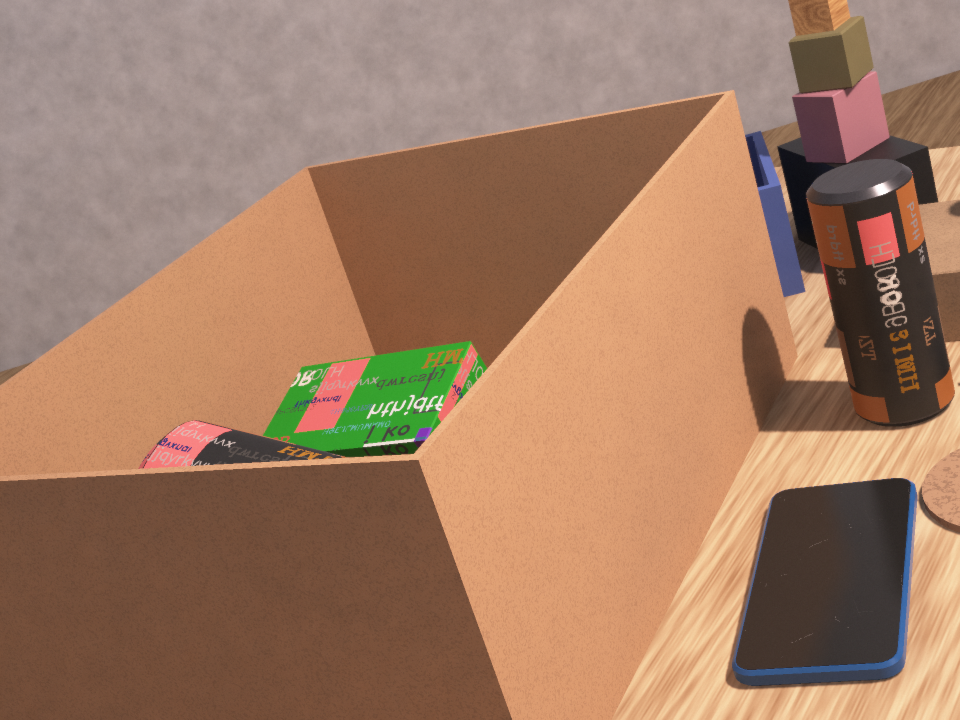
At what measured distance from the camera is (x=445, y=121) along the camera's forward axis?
11.812 feet

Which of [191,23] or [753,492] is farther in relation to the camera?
[191,23]

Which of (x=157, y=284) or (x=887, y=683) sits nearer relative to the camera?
(x=887, y=683)

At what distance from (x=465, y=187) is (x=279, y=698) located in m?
0.41

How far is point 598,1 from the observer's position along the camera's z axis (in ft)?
11.53

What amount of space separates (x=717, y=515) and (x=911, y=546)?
11.3 cm

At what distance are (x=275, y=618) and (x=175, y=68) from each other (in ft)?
10.23

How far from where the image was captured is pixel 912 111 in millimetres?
3448

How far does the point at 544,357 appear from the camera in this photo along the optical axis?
58.7 cm

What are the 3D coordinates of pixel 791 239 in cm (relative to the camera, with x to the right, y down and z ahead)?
(20.4, -7.9, 94.6)

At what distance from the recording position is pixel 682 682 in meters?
0.62

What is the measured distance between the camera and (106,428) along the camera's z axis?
780 millimetres

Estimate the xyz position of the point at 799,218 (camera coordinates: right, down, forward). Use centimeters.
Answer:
(22.8, -10.1, 103.1)

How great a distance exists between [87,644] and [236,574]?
107mm

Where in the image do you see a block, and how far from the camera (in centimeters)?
(841, 121), 93.3 centimeters

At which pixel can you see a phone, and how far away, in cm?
(830, 586), 64.0 cm

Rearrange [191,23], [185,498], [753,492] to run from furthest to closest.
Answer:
[191,23]
[753,492]
[185,498]

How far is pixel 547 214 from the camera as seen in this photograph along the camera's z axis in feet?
2.94

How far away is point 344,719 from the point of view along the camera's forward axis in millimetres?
583
